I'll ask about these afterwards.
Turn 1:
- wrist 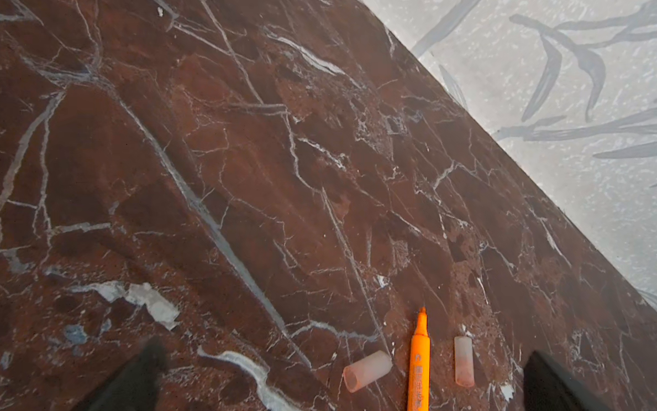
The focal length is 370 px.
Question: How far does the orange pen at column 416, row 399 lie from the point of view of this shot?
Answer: 29.4 cm

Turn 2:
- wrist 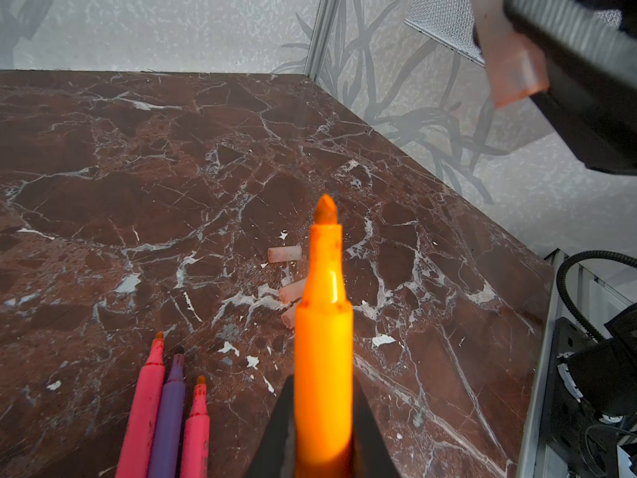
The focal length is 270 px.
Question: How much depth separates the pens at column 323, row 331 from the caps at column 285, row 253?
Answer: 23.3 cm

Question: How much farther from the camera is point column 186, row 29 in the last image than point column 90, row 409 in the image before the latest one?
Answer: 43.0 cm

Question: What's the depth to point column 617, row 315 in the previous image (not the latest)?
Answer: 62.9 cm

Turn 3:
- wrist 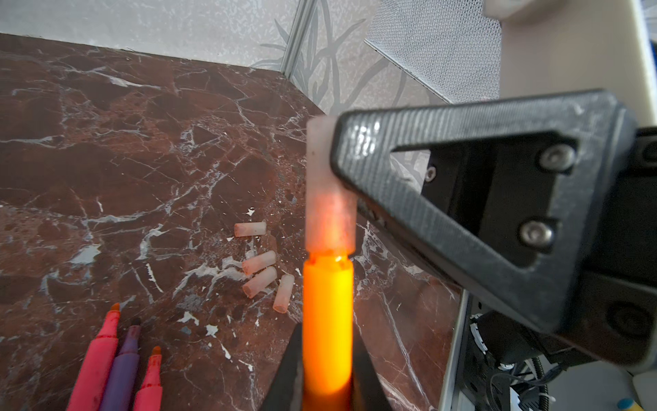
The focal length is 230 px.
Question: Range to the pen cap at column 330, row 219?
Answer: 6.2 cm

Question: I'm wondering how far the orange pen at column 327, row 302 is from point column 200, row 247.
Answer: 23.6 cm

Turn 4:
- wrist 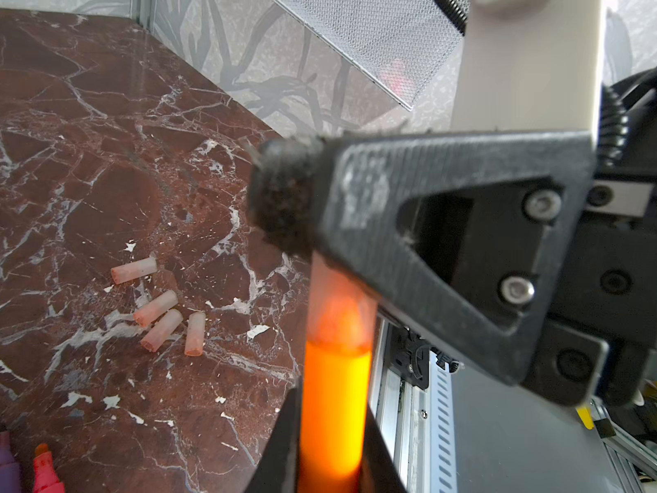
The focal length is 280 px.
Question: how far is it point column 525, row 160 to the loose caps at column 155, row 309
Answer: 29.5 cm

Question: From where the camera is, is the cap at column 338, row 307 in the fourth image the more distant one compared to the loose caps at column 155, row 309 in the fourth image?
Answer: no

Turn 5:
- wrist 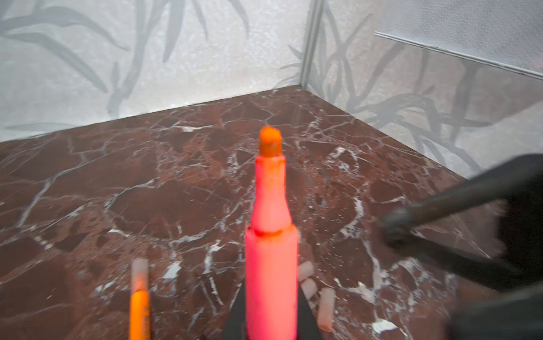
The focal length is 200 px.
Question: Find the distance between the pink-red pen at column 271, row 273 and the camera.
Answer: 5.0 cm

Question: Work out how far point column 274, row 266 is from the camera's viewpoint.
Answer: 5.0 cm

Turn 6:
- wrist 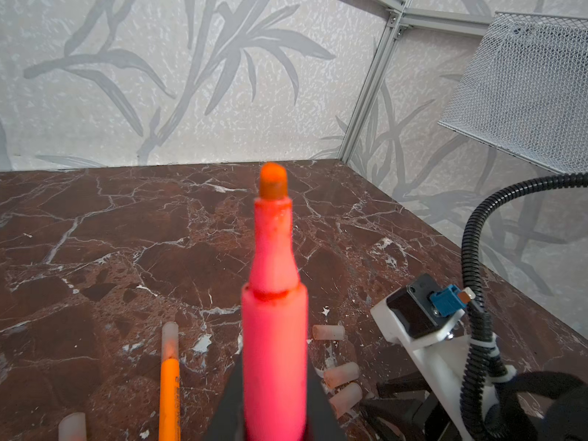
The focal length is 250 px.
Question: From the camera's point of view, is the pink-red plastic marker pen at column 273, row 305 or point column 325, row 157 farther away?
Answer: point column 325, row 157

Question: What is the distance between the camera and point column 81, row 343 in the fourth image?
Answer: 22.4 cm

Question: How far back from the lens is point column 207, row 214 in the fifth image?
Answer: 29.3 cm

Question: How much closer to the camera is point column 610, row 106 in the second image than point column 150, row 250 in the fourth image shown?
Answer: 22.2 cm

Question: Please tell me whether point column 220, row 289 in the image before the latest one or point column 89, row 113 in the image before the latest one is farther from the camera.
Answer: point column 89, row 113 in the image before the latest one

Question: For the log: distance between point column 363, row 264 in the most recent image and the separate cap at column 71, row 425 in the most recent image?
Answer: 38.7 cm

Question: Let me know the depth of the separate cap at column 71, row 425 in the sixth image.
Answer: 16.9 cm

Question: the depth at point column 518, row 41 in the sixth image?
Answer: 47.8 cm

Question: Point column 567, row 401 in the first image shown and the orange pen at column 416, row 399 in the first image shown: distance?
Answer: 23.6 cm

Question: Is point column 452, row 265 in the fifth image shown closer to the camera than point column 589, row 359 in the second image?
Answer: yes

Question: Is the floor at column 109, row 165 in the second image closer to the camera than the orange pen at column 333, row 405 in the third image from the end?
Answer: no

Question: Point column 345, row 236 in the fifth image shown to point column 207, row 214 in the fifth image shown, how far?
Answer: 20.5 cm

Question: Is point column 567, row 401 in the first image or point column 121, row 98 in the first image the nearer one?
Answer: point column 567, row 401 in the first image

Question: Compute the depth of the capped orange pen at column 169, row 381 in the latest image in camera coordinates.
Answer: 20.5 cm

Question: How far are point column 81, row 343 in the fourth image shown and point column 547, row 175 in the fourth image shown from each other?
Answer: 31.3 cm

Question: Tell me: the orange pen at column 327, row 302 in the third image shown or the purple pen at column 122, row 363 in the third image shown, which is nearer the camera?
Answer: the orange pen

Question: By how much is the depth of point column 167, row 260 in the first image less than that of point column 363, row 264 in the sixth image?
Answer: 19.7 cm

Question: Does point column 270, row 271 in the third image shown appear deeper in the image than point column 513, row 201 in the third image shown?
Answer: yes

